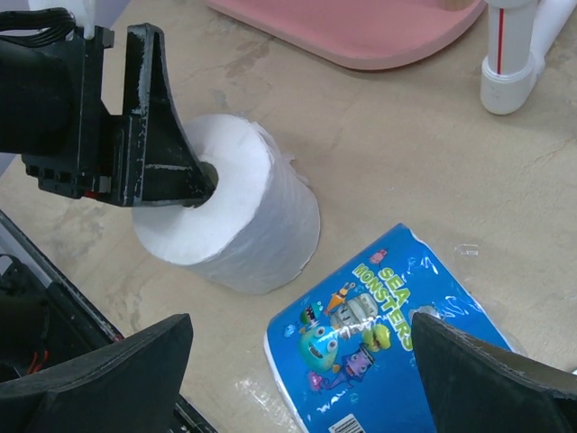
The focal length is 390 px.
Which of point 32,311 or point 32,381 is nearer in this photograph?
point 32,381

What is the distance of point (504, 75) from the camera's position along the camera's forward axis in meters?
0.261

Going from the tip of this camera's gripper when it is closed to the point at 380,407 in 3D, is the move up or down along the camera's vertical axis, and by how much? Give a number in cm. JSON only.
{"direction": "down", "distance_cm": 4.9}

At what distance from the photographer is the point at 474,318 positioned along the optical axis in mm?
170

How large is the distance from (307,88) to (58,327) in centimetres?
35.1

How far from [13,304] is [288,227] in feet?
0.952

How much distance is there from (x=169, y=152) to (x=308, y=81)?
20.2 cm

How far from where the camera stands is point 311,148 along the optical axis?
0.369 metres

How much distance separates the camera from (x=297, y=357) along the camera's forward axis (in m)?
0.193

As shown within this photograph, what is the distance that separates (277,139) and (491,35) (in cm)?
20.8

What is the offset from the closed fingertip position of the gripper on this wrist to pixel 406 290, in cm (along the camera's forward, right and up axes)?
(3.8, 5.3, 0.2)

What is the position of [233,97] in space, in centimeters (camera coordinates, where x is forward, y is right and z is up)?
(43.8, -6.1, 13.1)

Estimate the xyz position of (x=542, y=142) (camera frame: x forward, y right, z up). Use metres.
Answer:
(0.285, 0.191, 0.055)

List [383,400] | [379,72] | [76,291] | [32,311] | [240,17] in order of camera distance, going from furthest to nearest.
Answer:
1. [240,17]
2. [76,291]
3. [32,311]
4. [379,72]
5. [383,400]

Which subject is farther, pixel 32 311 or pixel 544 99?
pixel 32 311

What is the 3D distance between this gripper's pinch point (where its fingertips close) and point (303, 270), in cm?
18.3

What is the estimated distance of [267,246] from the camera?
272mm

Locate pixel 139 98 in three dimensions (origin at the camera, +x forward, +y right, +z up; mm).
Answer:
(217, -81, 64)

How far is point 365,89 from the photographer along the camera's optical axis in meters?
0.369

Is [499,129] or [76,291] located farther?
[76,291]

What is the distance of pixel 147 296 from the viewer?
0.387 meters

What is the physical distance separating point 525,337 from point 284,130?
27.1 centimetres

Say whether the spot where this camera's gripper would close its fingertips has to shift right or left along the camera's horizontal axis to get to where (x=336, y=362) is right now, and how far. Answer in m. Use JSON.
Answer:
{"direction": "right", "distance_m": 0.019}

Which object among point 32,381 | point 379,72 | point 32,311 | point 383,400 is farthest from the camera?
point 32,311

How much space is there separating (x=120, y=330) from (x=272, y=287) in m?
0.172

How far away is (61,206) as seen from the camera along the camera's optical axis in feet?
1.616

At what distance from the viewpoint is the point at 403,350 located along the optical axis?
0.175m
